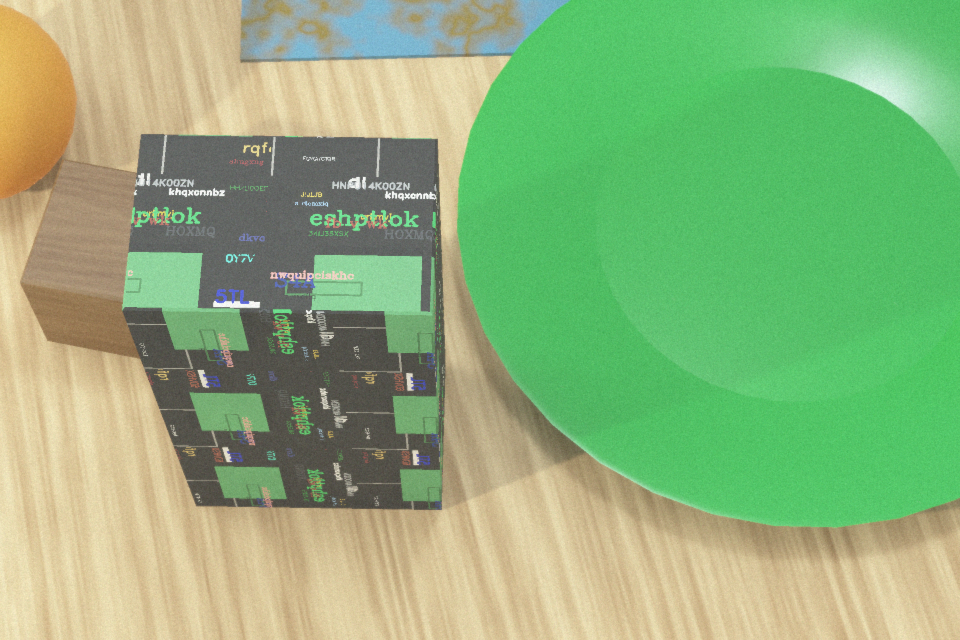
Where along the depth axis is the spot at pixel <457, 74>, counting from the camera? (in centimeters) Round it. Write numbers in words.

eighty-three centimetres

Which sits in front relative to the camera, the spot at pixel <279, 483> or the box located at <293, 316>?

the box located at <293, 316>

What is the distance between the camera and the spot at pixel <101, 511>? (in centimeters) Round it. Write numbers in words.

seventy-four centimetres

From the viewpoint of this shot, is the spot at pixel <131, 353> under 50 centimetres away? True or false?

false

What's the distance to the spot at pixel <7, 122> from the camera position? (in centimeters) Round it. Write numbers in words.

seventy-five centimetres

depth from camera for the spot at pixel <858, 480>
(in centimeters) Round it. Write numbers in words.

seventy-three centimetres

How far away from the viewer does the spot at pixel <372, 415> sit? (in centimeters) Round it. Write numbers in words.

sixty-six centimetres

